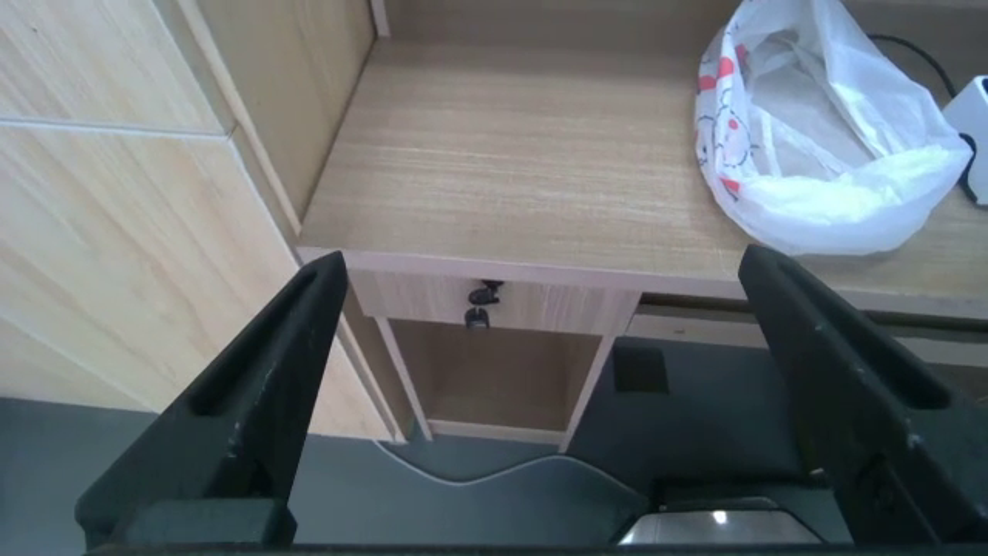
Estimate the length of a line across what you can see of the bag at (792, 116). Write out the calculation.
Actual span ≈ 25.7 cm
Opposite edges: (715, 38), (909, 236)
Span in pixels = √((909 - 715)² + (236 - 38)²) = 277 px
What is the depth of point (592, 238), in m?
0.45
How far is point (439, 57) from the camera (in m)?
0.59
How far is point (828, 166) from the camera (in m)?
0.50
